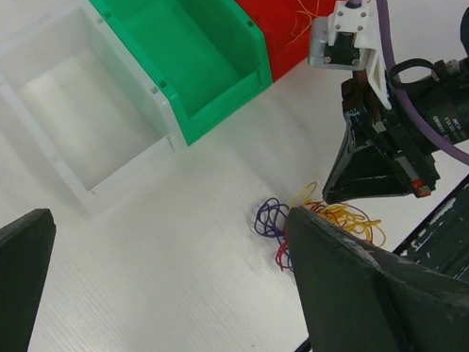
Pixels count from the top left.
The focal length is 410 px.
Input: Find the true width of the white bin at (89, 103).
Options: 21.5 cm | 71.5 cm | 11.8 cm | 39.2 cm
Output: 11.8 cm
